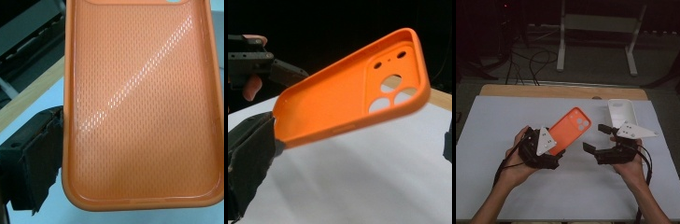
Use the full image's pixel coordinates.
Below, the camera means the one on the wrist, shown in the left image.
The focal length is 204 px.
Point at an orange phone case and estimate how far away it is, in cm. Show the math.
Location: (142, 116)
Opposite edges: (64, 106), (222, 106)
Span in pixels = 222 − 64 = 158 px
True span ≈ 6.8 cm
Depth = focal length × true span ÷ span in pixels = 204 × 6.8 ÷ 158 = 8.8 cm
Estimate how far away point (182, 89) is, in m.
0.095
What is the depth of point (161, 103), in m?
0.093
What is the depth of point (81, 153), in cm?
8.7
